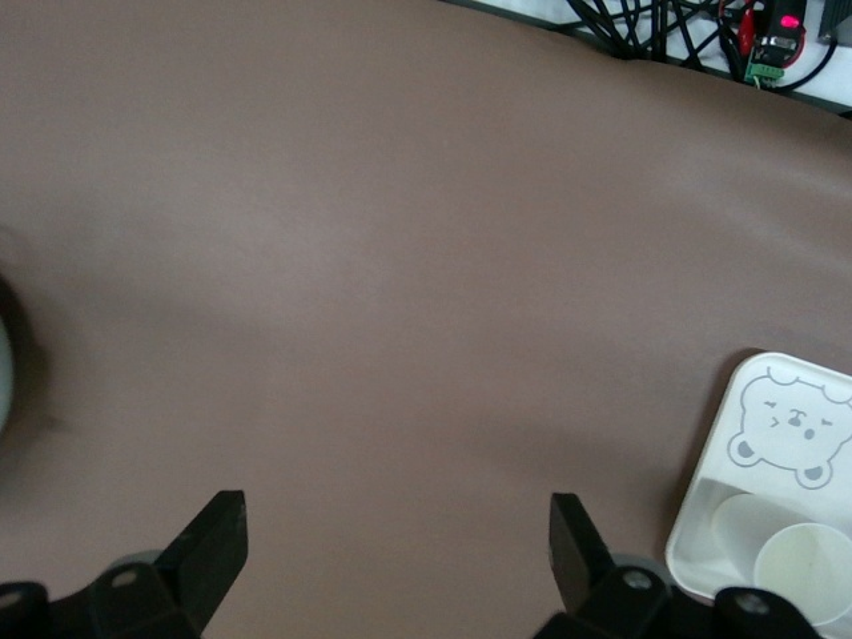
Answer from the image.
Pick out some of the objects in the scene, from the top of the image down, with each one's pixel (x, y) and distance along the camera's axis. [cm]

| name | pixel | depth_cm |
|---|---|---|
| white round object | [5, 350] | 43.9 |
| white bear tray | [782, 431] | 44.3 |
| white cup | [778, 550] | 36.3 |
| white round object | [808, 565] | 36.5 |

